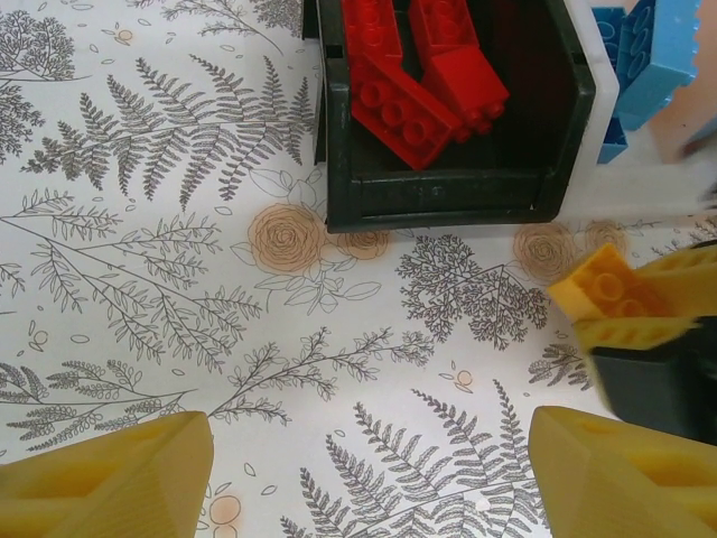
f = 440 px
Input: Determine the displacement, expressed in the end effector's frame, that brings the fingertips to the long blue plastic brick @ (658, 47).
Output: Using the gripper's own axes, the move from the fingertips to the long blue plastic brick @ (658, 47) is 135 mm right, 77 mm up and 157 mm forward.
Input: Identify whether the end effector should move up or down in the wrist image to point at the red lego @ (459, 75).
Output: It has to go up to point at the red lego @ (459, 75).
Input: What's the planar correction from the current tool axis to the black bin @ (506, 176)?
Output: The sideways and vertical offset from the gripper's axis to the black bin @ (506, 176) is 68 mm right and 20 mm up.
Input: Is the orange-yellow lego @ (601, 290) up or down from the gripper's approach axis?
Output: For pointing at the orange-yellow lego @ (601, 290), the required vertical shift in the gripper frame is down.
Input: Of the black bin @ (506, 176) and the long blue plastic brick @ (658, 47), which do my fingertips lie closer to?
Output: Go with the black bin.
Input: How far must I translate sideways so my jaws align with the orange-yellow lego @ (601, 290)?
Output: Should be 107 mm right.
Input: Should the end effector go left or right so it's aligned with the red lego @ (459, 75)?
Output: Right, I think.
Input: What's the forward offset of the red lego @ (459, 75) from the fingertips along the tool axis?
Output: Close to 193 mm.
